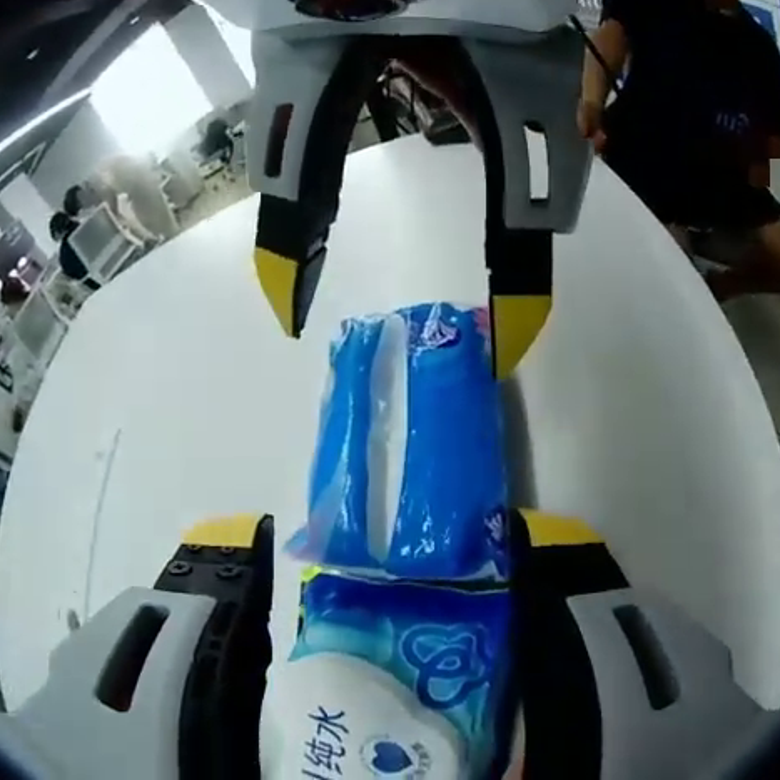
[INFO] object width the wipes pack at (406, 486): 79 mm
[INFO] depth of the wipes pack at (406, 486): 126 mm
